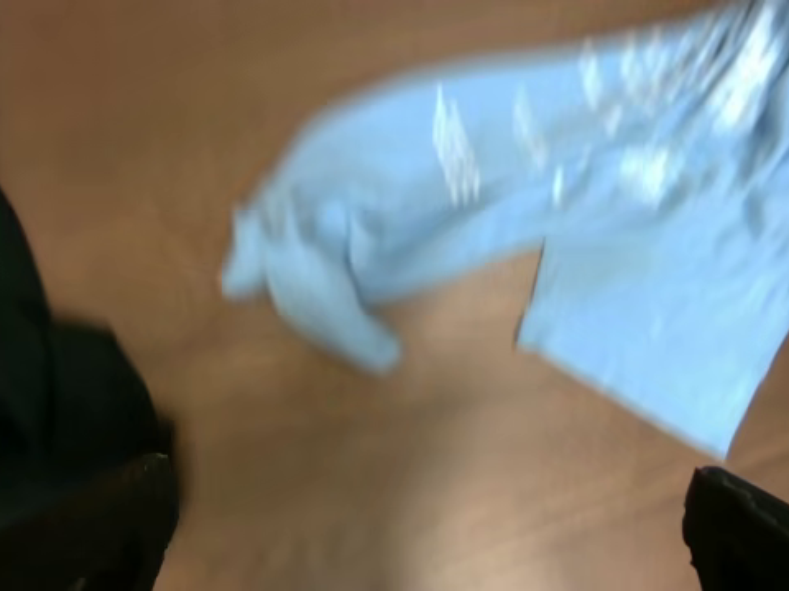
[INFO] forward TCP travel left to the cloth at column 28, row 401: 247 mm
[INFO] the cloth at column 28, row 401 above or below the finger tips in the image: above
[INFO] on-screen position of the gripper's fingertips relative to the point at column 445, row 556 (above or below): above
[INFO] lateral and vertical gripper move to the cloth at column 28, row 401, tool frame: left 302 mm; down 171 mm
